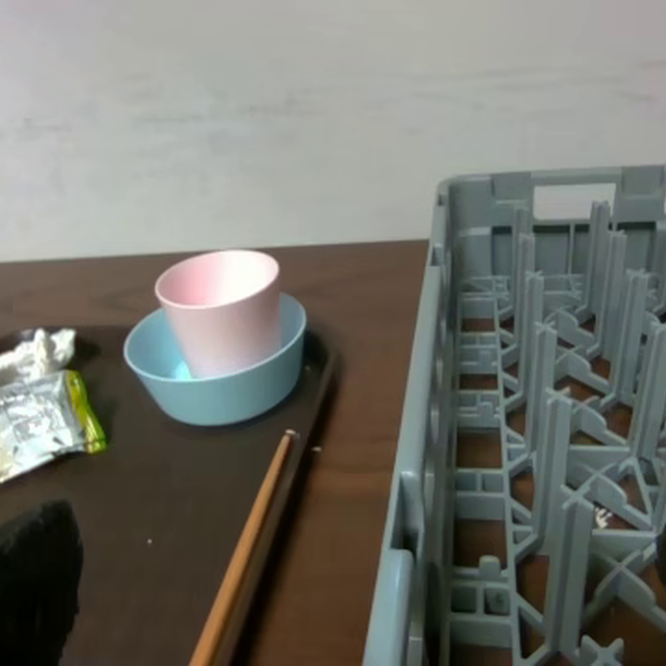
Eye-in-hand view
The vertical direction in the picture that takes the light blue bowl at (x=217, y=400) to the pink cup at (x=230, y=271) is up.
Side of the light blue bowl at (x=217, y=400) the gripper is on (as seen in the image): right
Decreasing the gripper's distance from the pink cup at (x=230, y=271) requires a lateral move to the left.
